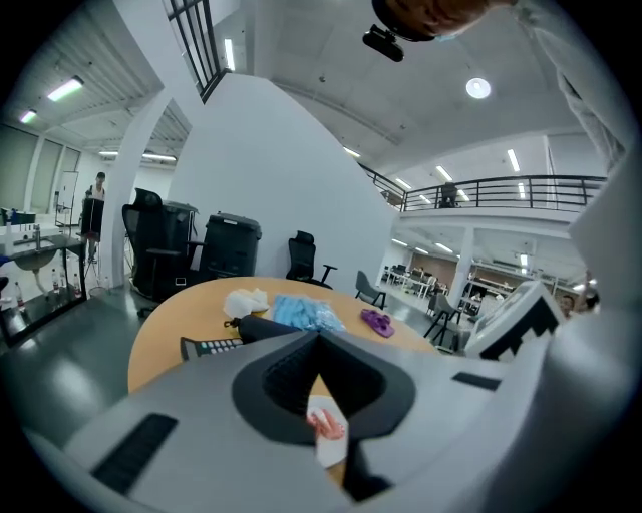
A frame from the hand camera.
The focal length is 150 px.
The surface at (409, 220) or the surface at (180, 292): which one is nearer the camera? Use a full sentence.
Out of the surface at (409, 220) and the surface at (180, 292), closest to the camera is the surface at (180, 292).
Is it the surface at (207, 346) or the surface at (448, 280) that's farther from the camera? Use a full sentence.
Checking the surface at (207, 346) against the surface at (448, 280), the farther from the camera turns out to be the surface at (448, 280).
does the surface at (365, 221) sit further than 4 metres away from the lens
nope
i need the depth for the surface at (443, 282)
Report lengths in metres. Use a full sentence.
The range from the camera to the surface at (443, 282) is 4.7 metres.
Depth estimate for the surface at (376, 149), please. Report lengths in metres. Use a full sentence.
From the lens, the surface at (376, 149) is about 4.3 metres away.
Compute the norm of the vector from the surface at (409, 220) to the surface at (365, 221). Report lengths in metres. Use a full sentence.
The real-world distance between the surface at (409, 220) and the surface at (365, 221) is approximately 2.3 metres.
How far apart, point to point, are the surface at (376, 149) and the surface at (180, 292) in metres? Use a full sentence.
From the surface at (376, 149) to the surface at (180, 292) it is 5.9 metres.
